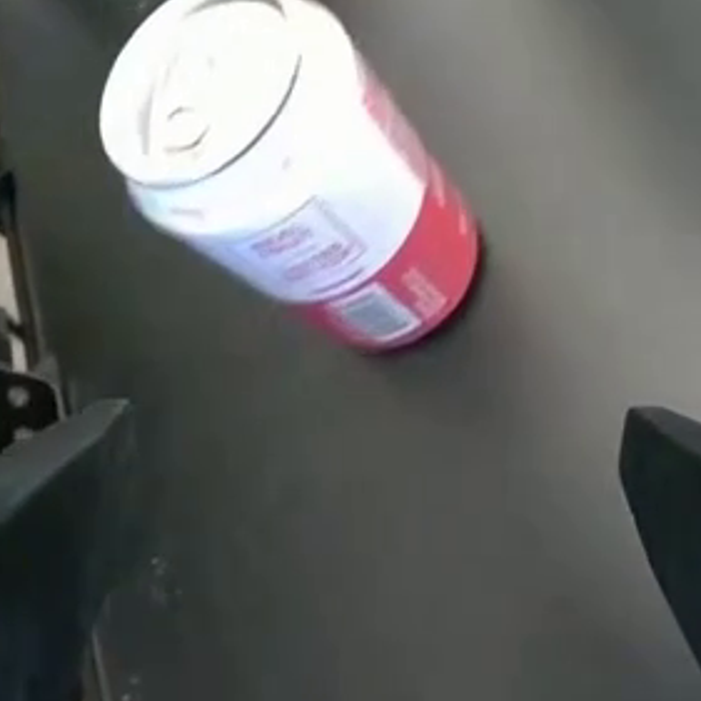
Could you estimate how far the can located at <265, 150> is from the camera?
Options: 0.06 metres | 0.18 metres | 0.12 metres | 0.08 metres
0.18 metres
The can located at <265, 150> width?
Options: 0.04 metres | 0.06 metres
0.06 metres
